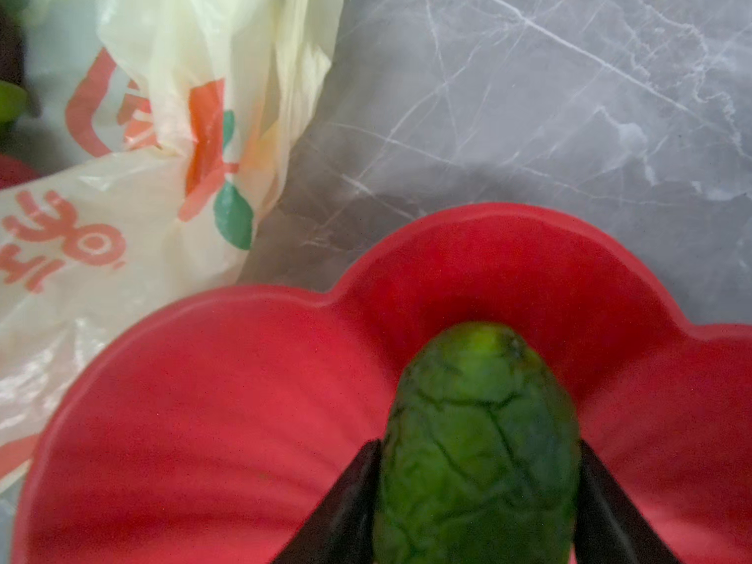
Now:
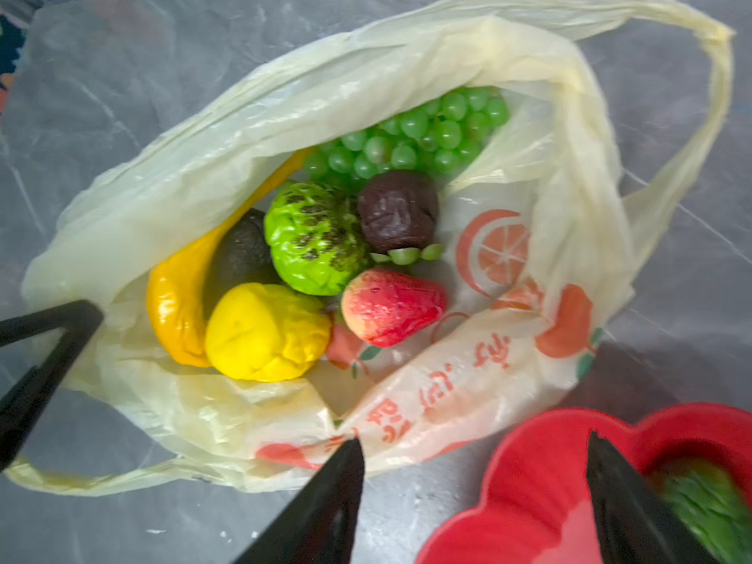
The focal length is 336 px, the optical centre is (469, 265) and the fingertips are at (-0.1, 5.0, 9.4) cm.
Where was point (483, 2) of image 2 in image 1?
out of view
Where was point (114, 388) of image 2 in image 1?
out of view
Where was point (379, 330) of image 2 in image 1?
out of view
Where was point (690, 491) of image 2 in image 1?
[424, 379]
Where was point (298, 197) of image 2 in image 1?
out of view
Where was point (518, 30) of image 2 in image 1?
out of view
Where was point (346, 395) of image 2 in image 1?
out of view
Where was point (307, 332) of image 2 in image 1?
out of view
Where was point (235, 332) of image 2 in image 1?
out of view
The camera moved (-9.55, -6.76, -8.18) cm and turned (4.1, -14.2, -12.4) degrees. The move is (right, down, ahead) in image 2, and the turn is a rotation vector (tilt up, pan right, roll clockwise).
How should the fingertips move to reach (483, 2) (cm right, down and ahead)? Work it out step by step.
Same point in image 1: out of view, so can't triangulate
Depth by eye ≈ 15.8 cm
Right of the camera ≈ 0.6 cm
Down from the camera ≈ -11.6 cm
From the fingertips = (right, down, depth) - fingertips = (0.6, -11.6, 15.8) - (-0.1, 5.0, 9.4) = (0.7, -16.6, 6.4) cm
Between the fingers? no
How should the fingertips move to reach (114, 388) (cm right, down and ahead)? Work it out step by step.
Same point in image 1: out of view, so can't triangulate
Depth by eye ≈ 21.3 cm
Right of the camera ≈ -22.7 cm
Down from the camera ≈ 7.3 cm
From the fingertips = (right, down, depth) - fingertips = (-22.7, 7.3, 21.3) - (-0.1, 5.0, 9.4) = (-22.6, 2.3, 11.9) cm
Between the fingers? no
